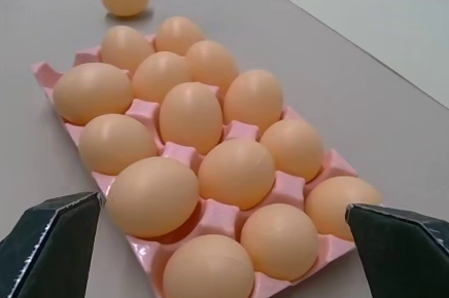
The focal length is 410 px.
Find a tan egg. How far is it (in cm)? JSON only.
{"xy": [95, 88], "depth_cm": 25.5}
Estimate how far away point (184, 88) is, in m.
0.254
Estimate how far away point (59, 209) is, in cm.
7.6
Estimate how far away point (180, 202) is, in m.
0.201
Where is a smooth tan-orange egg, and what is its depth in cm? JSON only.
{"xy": [192, 113], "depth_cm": 24.5}
